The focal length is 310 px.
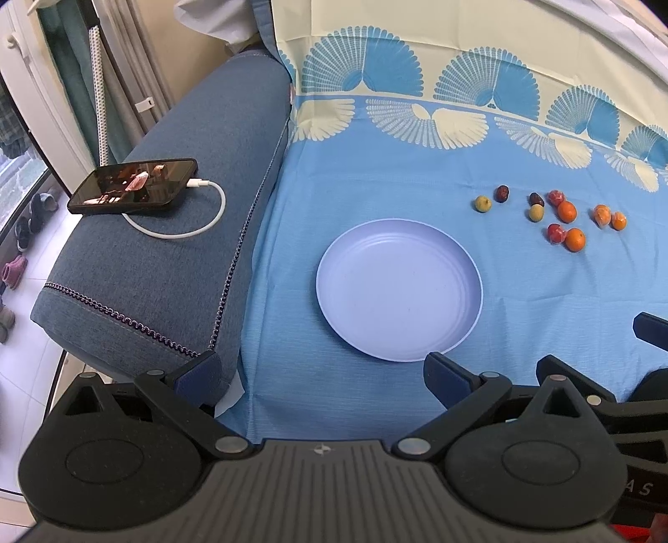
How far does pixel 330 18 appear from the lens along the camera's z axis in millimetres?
481

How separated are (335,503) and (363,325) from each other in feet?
1.02

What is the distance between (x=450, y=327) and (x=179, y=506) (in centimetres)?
34.4

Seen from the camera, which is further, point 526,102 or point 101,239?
point 526,102

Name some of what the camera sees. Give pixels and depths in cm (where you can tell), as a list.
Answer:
- blue sofa armrest (167, 259): 26.7 cm
- plate (399, 288): 37.5 cm
- blue cloth (376, 176): 50.9 cm
- phone (134, 186): 27.7 cm
- white cable (223, 202)

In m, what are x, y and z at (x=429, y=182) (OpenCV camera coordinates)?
(0.178, -0.164, 0.490)

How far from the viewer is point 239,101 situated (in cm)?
43.8

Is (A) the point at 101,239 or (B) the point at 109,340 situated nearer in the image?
(B) the point at 109,340

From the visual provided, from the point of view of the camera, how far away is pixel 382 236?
0.41m

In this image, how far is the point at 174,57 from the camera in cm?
72.5

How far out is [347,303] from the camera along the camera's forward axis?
1.206 ft

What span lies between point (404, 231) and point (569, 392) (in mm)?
357

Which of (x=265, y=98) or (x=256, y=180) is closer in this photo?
(x=256, y=180)

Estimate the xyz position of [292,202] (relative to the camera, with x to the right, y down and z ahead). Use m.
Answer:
(-0.052, -0.119, 0.475)

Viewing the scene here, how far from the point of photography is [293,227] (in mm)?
448

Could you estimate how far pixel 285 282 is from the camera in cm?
39.4

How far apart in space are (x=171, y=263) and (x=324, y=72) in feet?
1.78

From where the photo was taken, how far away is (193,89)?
47.0cm
